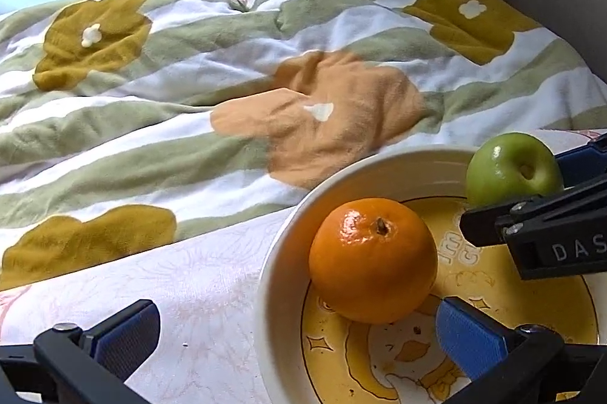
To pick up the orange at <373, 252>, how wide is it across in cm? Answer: ~6.0cm
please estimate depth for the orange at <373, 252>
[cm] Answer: ~19.5cm
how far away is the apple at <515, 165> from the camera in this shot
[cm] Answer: ~19.0cm
